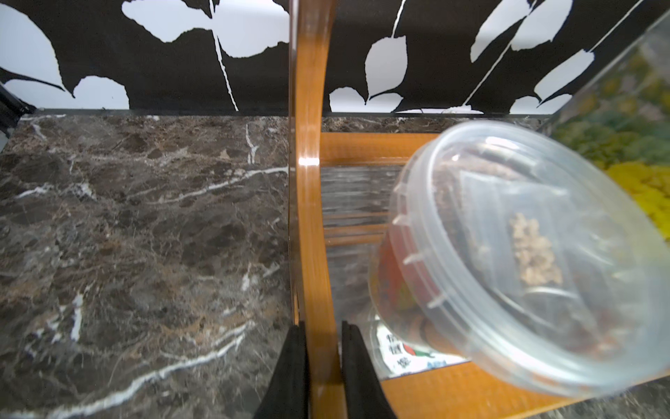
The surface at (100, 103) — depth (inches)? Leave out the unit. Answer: 13.4
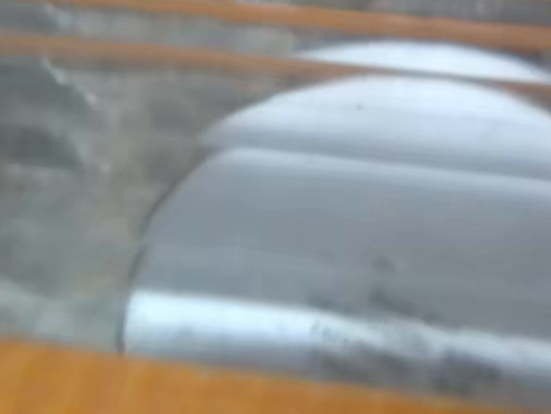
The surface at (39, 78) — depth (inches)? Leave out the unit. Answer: 10.1
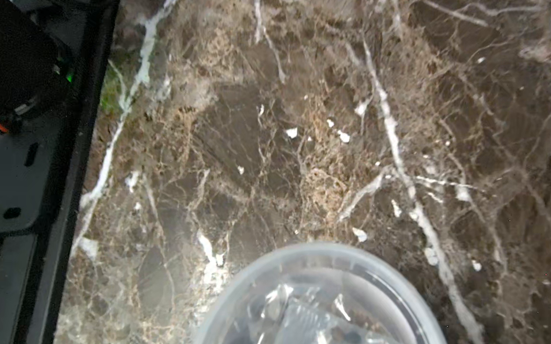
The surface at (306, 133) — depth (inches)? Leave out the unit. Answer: 7.5
